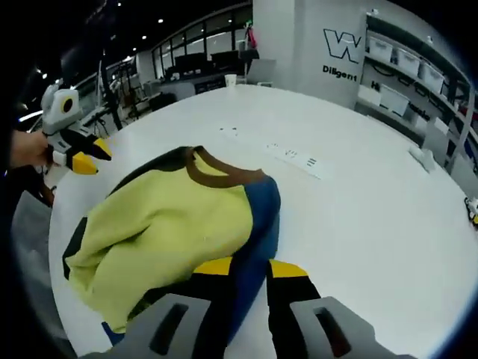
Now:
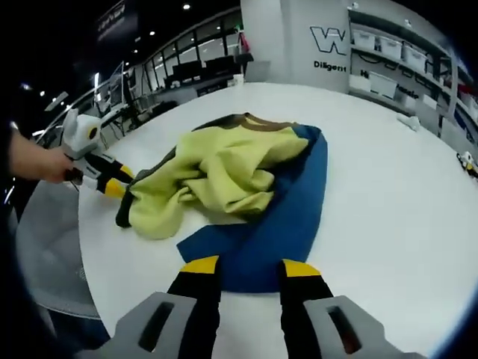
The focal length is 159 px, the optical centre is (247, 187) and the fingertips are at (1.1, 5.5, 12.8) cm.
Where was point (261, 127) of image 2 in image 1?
[209, 179]
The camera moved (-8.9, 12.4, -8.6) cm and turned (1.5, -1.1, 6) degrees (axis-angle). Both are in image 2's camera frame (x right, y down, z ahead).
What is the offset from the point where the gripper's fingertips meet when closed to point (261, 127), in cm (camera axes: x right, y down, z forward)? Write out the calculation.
Same point in image 1: (209, 179)
Lens distortion: small
Without the rotation = (209, 179) rotated by (-1.5, 1.1, -6) degrees = (212, 187)
Parallax in y = 187 - 127 = 60 px
Pixels from centre = 187 - 187 = 0 px
Depth = (focal length × move down - pixels from centre × move ahead) / parallax = (159 × 12.4 - 0 × (-8.6)) / 60 = (1971.6 - 0) / 60 = 1971.6 / 60 = 32.9 cm
Right of the camera ≈ 3.1 cm
Down from the camera ≈ -13.0 cm
From the fingertips = (right, down, depth) - fingertips = (3.1, -13.0, 32.9) - (1.1, 5.5, 12.8) = (2.0, -18.5, 20.1) cm
Between the fingers? no
